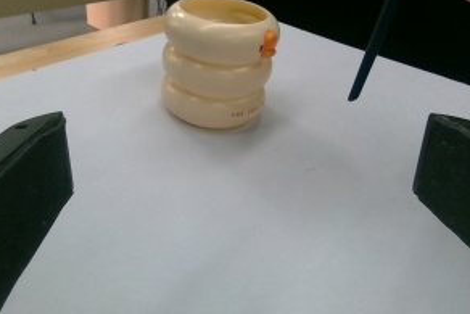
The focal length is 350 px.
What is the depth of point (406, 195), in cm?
28.2
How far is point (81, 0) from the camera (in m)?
1.70
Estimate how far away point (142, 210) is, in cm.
24.4
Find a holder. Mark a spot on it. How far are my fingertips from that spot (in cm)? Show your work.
Where the fingertips would meet: pixel (237, 127), depth ≈ 11.2 cm
Holder: pixel (216, 61), depth ≈ 28.5 cm
Forward = object depth - fingertip depth = 28.5 - 11.2 = 17.3 cm
Right of the fingertips ≈ -0.2 cm
Down from the fingertips ≈ -5.0 cm
Straight-line distance = sqrt(forward^2 + right^2 + down^2) = sqrt(17.3^2 + (-0.2)^2 + (-5.0)^2) = 18.0 cm
